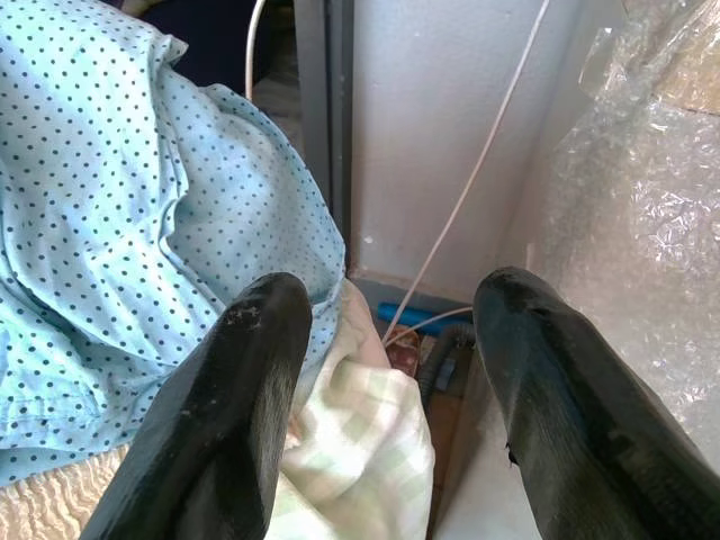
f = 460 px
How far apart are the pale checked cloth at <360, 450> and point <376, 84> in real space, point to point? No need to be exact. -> 0.70 m.
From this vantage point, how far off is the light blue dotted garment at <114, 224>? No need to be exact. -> 0.18 m.
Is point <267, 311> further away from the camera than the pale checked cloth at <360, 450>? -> No.
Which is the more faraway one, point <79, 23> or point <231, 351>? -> Point <79, 23>.
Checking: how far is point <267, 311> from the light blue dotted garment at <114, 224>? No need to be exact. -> 0.13 m.
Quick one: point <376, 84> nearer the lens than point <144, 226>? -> No.
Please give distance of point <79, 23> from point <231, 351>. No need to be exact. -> 0.21 m.
